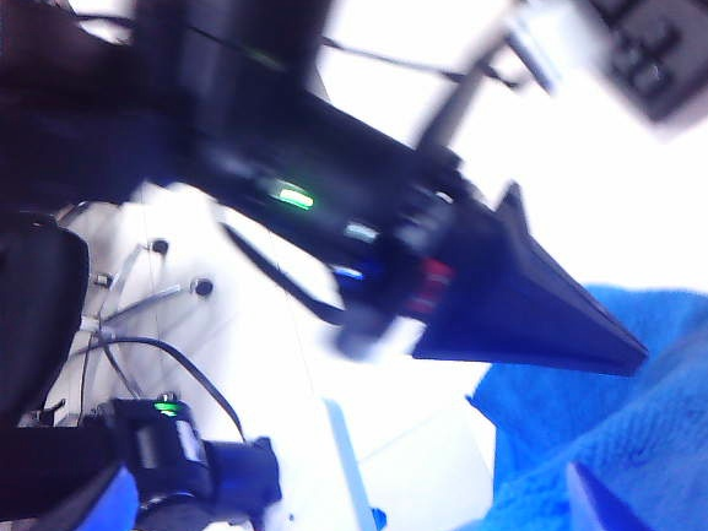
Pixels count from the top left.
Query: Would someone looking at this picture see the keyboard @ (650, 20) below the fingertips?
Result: no
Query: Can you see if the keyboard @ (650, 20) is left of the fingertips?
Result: no
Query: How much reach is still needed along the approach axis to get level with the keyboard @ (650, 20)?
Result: 30.5 centimeters
